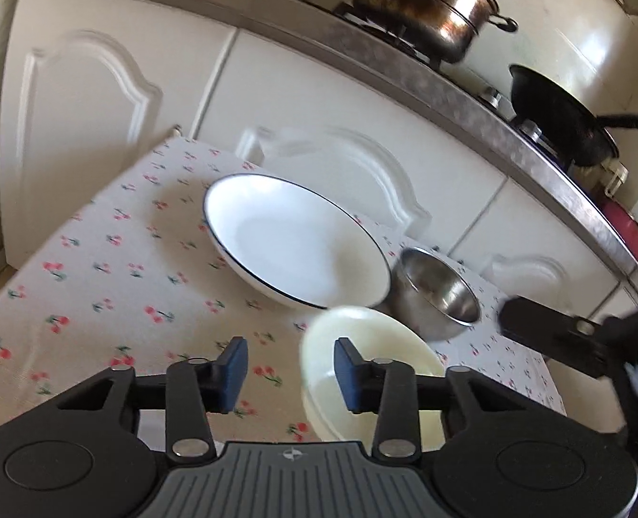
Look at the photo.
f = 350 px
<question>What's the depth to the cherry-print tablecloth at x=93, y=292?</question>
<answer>0.173m</answer>
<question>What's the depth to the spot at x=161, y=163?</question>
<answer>0.309m</answer>
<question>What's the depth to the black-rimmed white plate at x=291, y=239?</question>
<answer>0.321m</answer>
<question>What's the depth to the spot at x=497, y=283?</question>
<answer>0.513m</answer>
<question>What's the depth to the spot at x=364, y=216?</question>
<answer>0.435m</answer>
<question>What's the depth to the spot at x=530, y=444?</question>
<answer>0.054m</answer>
